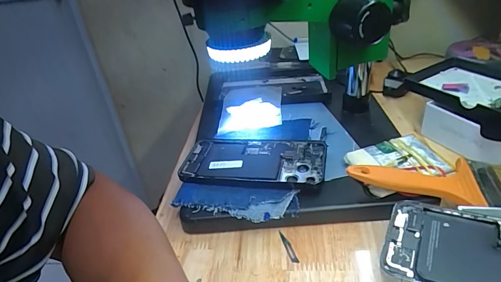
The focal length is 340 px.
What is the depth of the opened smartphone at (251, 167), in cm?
38.3
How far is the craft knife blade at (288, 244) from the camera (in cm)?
32.1
